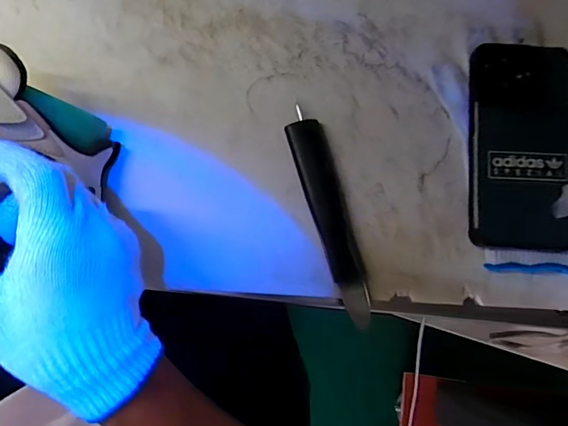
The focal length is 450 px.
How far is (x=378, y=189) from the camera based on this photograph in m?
0.377

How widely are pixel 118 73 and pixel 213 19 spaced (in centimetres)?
9.2

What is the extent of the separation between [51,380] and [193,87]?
0.796ft

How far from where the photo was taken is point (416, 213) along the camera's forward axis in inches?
14.84

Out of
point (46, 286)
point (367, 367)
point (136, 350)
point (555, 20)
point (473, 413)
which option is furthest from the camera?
point (367, 367)

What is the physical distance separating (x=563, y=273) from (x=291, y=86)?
0.264 m

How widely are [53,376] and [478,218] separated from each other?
0.318 m

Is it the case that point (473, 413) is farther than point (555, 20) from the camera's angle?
Yes

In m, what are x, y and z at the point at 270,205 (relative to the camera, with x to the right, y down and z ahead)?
(-0.012, -0.006, 0.367)

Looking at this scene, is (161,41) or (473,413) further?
(473,413)

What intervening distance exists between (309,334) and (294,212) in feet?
2.780

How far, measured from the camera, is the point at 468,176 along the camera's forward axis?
376mm

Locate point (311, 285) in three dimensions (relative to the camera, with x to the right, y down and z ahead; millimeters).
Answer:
(21, 58, 358)

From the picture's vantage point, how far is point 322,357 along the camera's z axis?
1.122 meters

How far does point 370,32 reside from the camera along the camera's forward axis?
1.278ft

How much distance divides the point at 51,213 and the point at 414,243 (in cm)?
27.0

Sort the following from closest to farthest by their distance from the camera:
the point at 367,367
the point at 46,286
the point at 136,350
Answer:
the point at 46,286 < the point at 136,350 < the point at 367,367

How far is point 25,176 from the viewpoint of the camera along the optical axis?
227 mm

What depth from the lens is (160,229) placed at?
36.3 centimetres

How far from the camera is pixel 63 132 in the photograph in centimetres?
31.4

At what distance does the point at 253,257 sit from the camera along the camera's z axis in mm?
366

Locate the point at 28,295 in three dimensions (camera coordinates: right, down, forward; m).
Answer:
(-0.134, 0.043, 0.228)

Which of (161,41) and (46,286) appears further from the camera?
(161,41)
